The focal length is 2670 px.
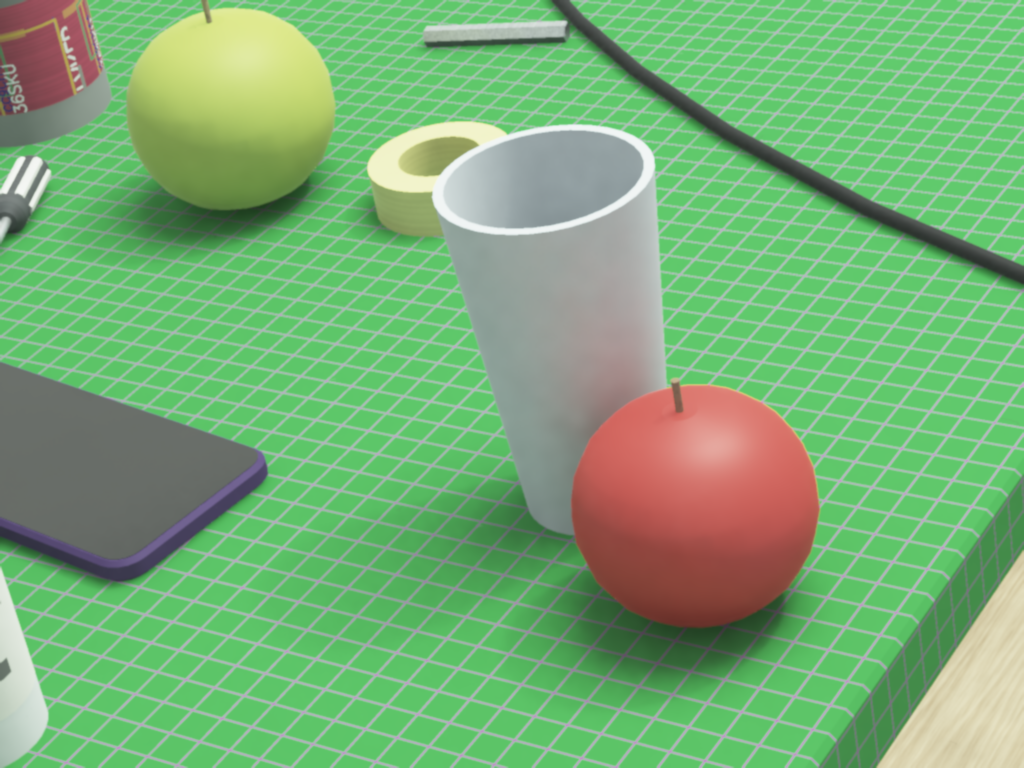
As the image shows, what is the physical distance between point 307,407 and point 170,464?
0.056 metres

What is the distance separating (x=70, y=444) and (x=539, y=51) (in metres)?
0.316

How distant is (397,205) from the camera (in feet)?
3.263

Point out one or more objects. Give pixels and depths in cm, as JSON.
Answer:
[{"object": "screwdriver", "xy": [22, 193], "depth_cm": 105.3}]

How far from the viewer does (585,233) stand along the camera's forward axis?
75.2 centimetres

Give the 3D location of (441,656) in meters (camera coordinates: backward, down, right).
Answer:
(-0.778, 0.079, -0.021)

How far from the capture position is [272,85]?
0.997 m

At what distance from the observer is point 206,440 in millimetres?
885

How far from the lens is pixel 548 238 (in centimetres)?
75.1

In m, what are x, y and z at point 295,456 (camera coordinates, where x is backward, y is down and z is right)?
(-0.883, 0.024, -0.072)

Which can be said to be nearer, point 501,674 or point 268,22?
point 501,674

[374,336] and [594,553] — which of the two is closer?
[594,553]

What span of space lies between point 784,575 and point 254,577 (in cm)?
17.6

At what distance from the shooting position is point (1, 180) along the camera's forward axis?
109.8 cm

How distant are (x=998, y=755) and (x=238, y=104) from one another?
1050 mm

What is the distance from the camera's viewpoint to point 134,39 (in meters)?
1.199

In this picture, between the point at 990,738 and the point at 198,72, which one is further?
the point at 990,738

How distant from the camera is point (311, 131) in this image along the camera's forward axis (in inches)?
39.80
